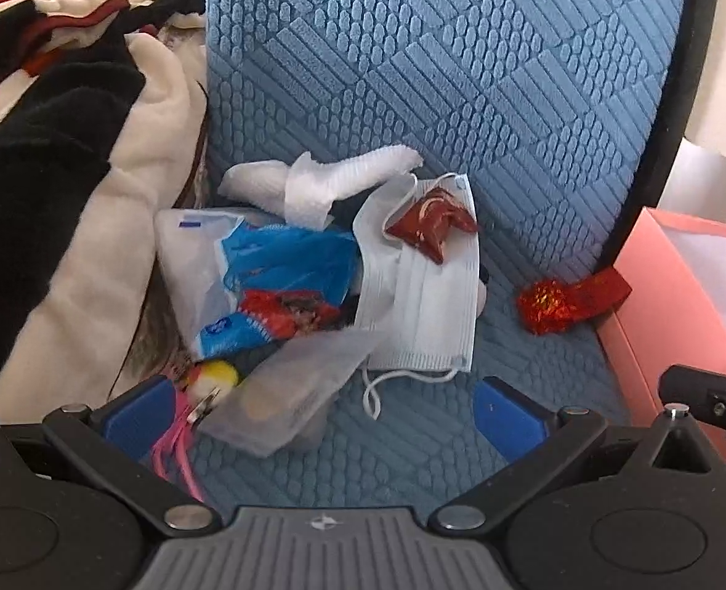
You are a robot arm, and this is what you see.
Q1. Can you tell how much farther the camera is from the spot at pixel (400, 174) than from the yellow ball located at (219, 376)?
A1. 0.051 m

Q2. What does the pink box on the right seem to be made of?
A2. It looks like it is made of cardboard or stiff paper.

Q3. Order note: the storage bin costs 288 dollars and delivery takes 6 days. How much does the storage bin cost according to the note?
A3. The storage bin costs 288 dollars.

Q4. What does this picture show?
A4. A dark gripper points at a blue textured seat holding a face mask, plastic packaging, a rolled white cloth or tissue and other small items, with a fluffy black and cream fabric on the left and a pink box on the right.

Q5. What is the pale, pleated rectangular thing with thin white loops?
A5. It is a disposable face mask.

